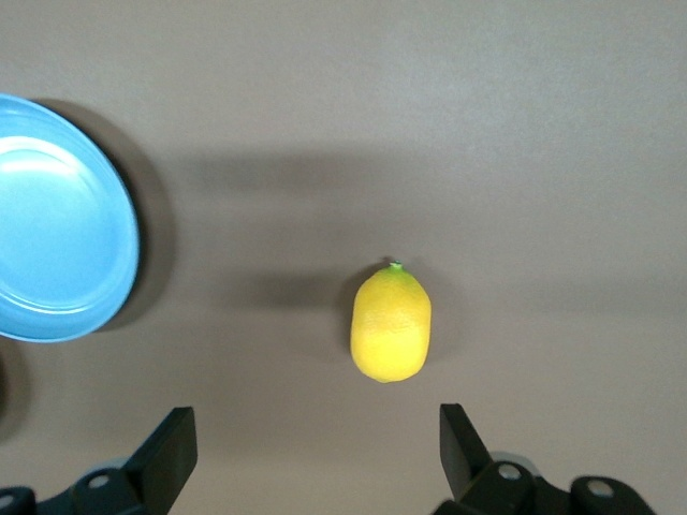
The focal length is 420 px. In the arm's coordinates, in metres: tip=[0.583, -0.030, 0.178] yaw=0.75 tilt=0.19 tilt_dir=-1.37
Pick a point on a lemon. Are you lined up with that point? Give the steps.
Lemon: pixel (391, 324)
Spot straight below the gripper: (352, 271)
Offset right in the image: about 0.031 m
Offset up in the image: about -0.019 m
Image right, in the arm's axes = (cos(yaw), sin(yaw)) = (cos(0.75), sin(0.75)) = (0.732, 0.682)
Image up, in the arm's axes = (-sin(yaw), cos(yaw)) = (-0.682, 0.732)
Move = offset right * image right + offset up * image up = 0.031 * (0.732, 0.682) + (-0.019) * (-0.682, 0.732) = (0.036, 0.007) m
Goal = tip + move = (0.583, -0.030) + (0.036, 0.007) = (0.619, -0.023) m
Distance to move = sqrt(0.036^2 + 0.007^2) = 0.037 m
Lined up (within 0.02 m)? 0.037 >= 0.02, so no
